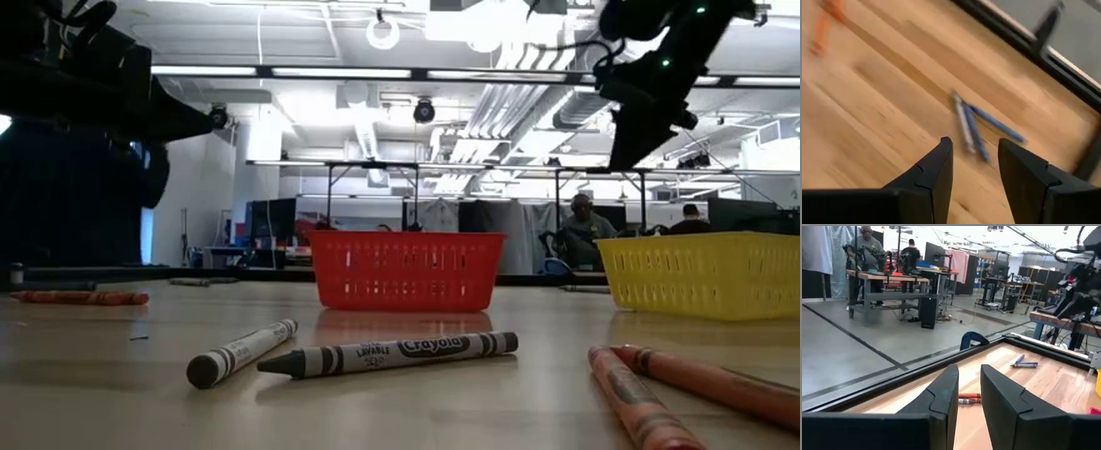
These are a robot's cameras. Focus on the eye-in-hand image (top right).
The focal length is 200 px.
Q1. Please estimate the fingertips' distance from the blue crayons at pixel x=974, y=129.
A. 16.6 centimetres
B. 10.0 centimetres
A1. A

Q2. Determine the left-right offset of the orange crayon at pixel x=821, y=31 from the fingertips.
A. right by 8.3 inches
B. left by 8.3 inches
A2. B

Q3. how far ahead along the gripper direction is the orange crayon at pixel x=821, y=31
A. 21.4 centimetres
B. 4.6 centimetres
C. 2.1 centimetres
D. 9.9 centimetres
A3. A

